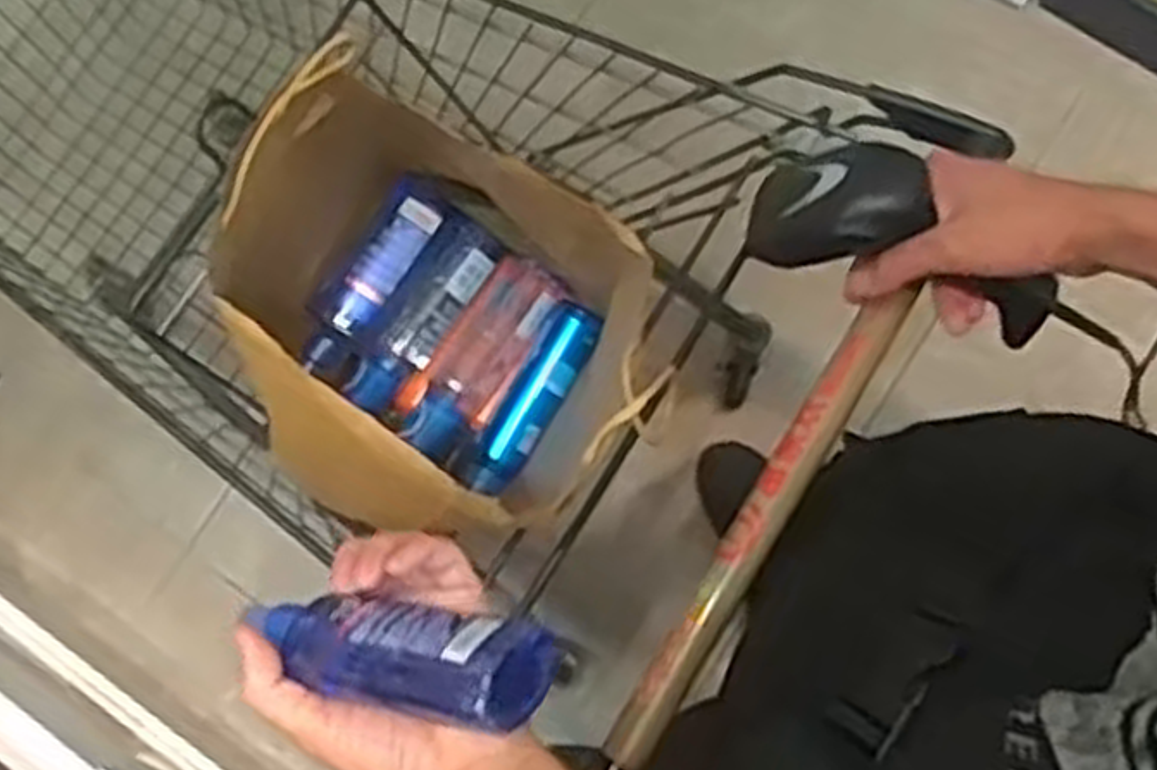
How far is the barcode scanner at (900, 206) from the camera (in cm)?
75.3
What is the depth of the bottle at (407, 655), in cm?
60.1
